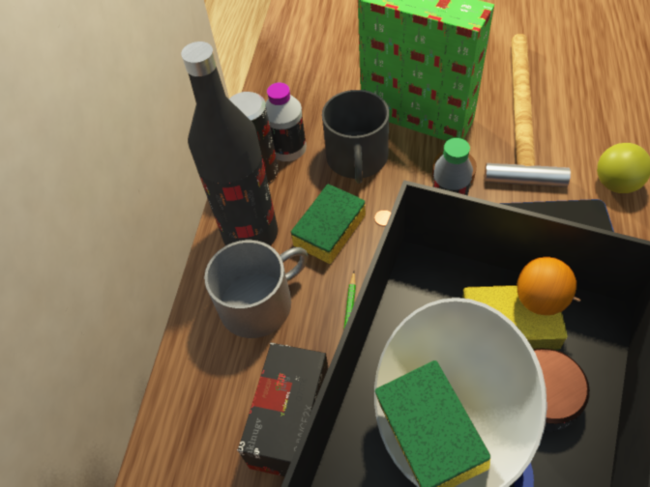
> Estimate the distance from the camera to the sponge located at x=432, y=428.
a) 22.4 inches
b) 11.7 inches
a
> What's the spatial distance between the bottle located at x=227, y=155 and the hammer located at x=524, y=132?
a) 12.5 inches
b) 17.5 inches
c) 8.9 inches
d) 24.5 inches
b
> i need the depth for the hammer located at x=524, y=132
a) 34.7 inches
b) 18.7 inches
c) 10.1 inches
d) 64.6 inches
a
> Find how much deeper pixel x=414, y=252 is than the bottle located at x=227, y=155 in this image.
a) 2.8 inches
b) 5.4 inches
b
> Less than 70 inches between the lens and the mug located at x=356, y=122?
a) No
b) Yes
b
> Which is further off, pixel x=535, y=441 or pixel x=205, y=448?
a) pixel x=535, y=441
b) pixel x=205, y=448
b
